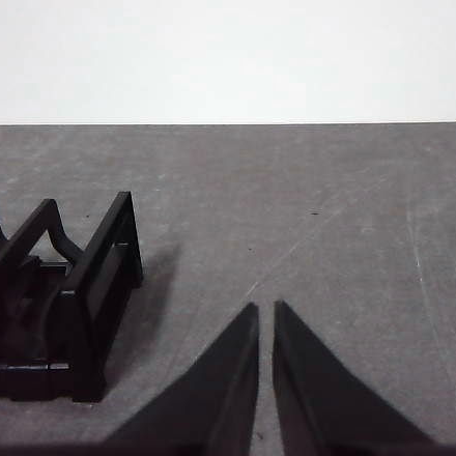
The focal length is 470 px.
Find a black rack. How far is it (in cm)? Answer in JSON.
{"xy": [20, 326], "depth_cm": 26.9}
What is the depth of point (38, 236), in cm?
30.9
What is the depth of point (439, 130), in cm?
70.6
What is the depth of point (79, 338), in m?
0.248
